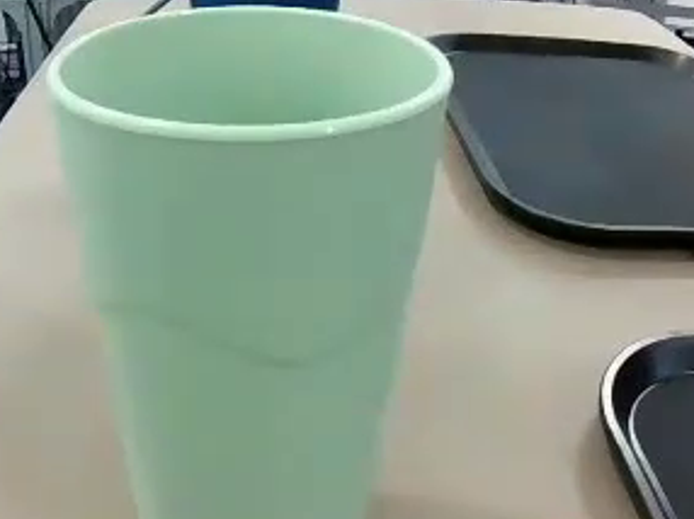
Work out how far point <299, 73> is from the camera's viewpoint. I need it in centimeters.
around 22.5 centimeters
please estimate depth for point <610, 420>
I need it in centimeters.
around 30.8 centimeters
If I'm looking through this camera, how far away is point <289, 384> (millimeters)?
around 184 millimeters
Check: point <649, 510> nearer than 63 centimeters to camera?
yes
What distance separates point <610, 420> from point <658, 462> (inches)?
around 1.0 inches
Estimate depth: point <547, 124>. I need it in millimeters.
around 586 millimeters
